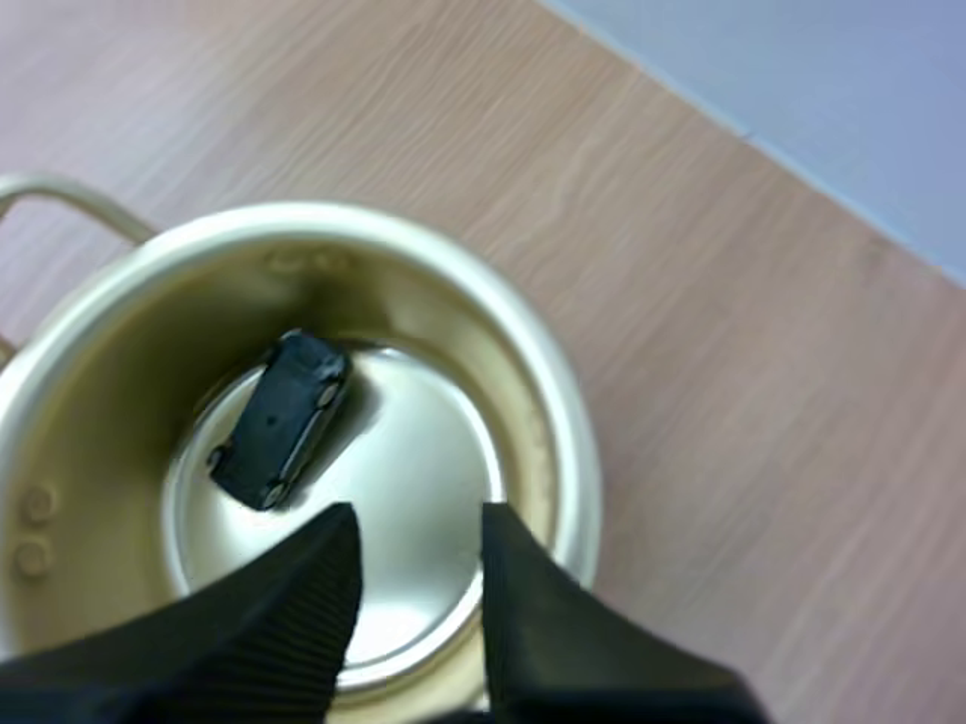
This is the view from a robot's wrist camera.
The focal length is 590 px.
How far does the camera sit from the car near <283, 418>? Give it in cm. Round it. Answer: Estimated at 20 cm.
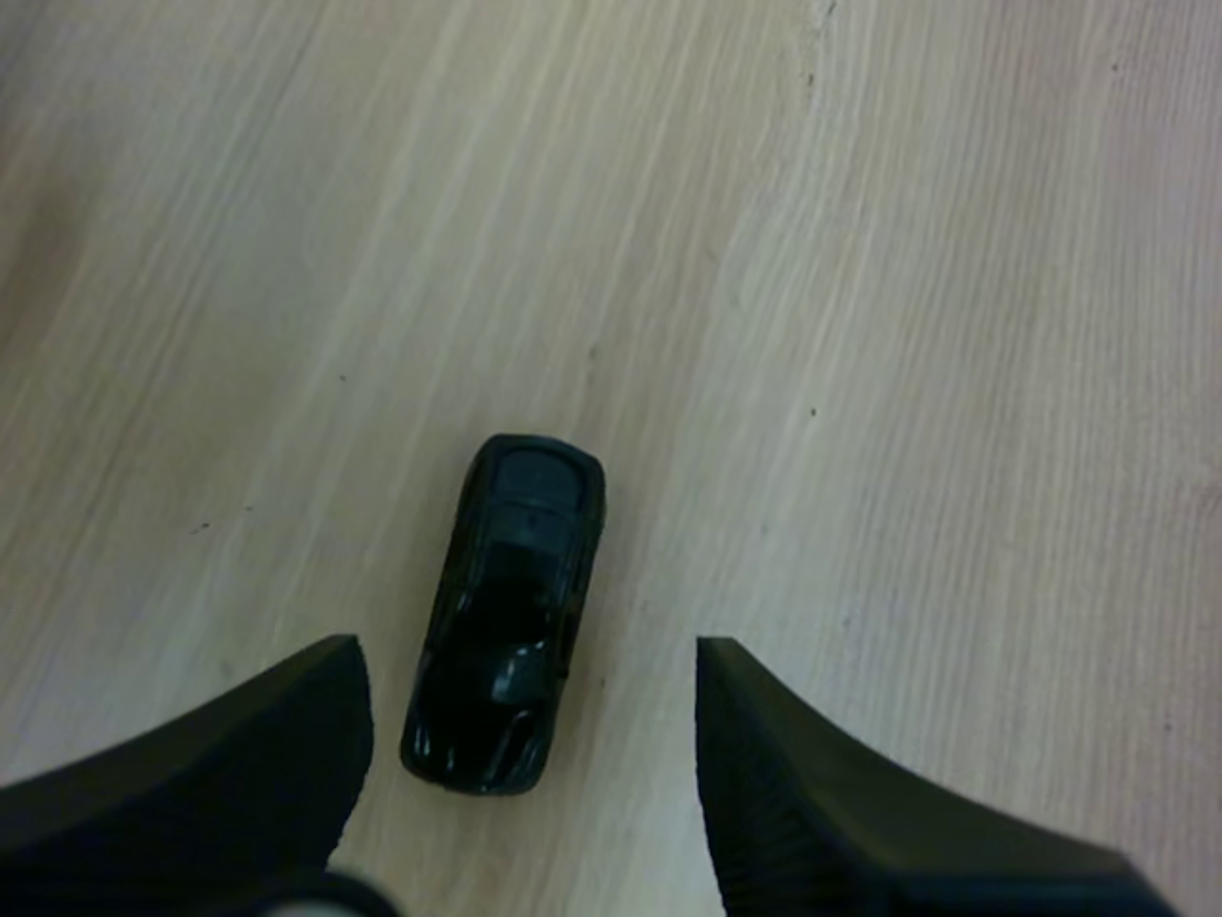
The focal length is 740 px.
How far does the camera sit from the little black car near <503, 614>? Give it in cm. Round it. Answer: Estimated at 13 cm.
